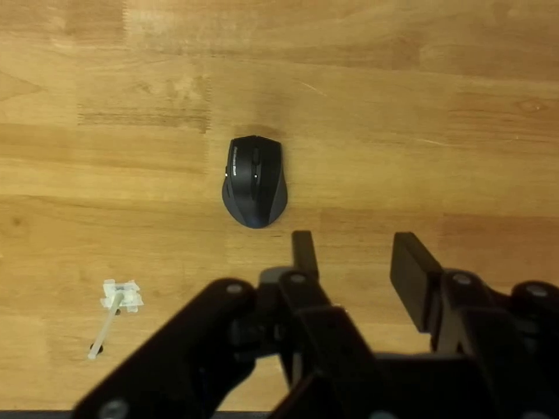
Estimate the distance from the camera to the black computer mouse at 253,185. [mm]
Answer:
450 mm
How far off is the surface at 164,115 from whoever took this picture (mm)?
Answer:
444 mm
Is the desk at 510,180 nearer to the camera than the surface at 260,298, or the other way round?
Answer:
The surface at 260,298
